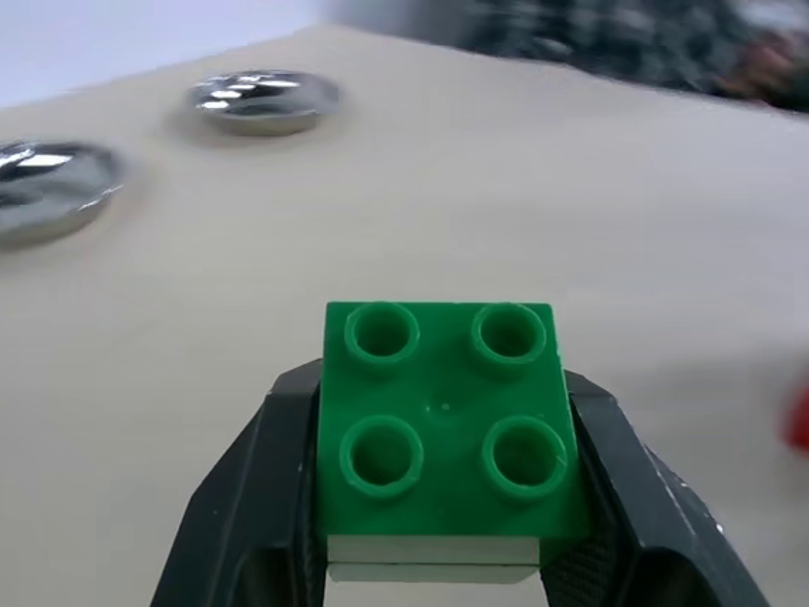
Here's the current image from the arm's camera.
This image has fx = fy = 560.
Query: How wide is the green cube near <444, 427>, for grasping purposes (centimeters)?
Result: 3.3 centimeters
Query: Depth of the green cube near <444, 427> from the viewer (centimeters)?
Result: 7.1 centimeters
